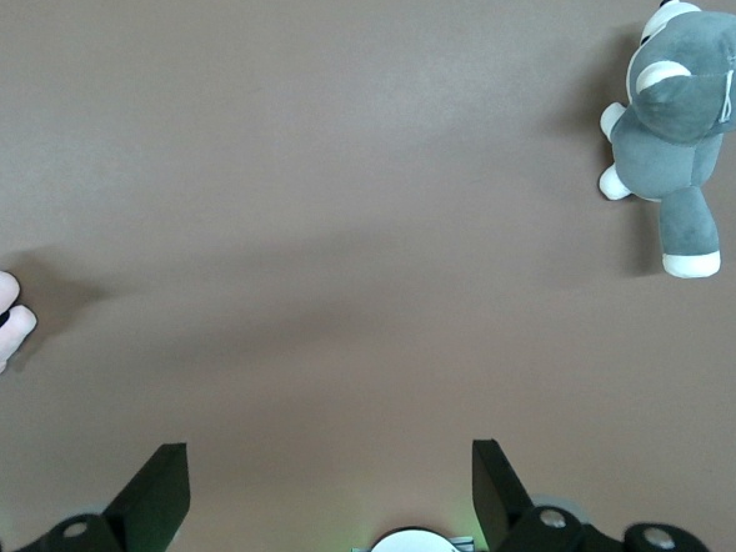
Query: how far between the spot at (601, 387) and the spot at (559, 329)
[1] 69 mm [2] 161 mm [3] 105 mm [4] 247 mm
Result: [3] 105 mm
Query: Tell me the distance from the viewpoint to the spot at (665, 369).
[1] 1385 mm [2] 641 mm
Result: [2] 641 mm
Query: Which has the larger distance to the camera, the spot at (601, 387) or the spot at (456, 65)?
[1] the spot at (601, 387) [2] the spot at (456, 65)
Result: [1] the spot at (601, 387)
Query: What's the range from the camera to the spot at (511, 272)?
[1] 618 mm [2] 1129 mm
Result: [1] 618 mm
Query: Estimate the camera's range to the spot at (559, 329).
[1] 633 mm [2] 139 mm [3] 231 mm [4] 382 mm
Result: [1] 633 mm
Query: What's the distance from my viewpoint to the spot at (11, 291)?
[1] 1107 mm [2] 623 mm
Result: [2] 623 mm
